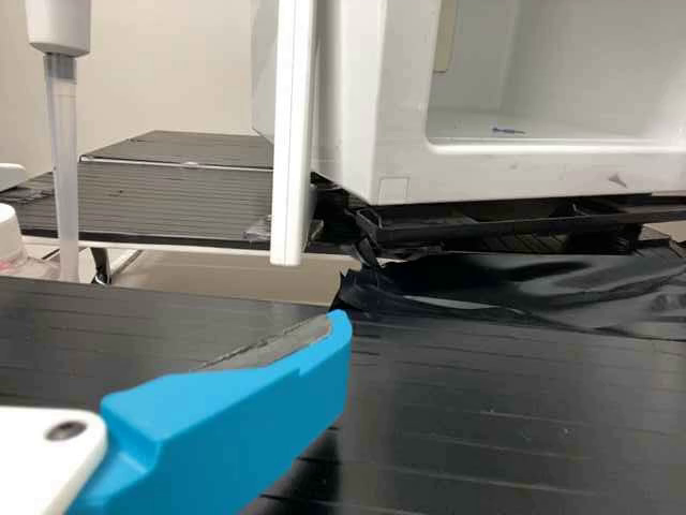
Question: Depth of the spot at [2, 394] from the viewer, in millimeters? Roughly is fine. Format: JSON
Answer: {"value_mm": 173}

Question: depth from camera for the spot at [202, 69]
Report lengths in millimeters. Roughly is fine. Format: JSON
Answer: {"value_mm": 926}

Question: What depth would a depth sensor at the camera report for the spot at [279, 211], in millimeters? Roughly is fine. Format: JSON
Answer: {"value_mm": 259}

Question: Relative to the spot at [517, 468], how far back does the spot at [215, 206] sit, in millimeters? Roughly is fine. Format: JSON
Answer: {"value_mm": 239}

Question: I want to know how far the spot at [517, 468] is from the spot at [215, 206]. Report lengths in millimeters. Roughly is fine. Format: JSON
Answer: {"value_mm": 310}

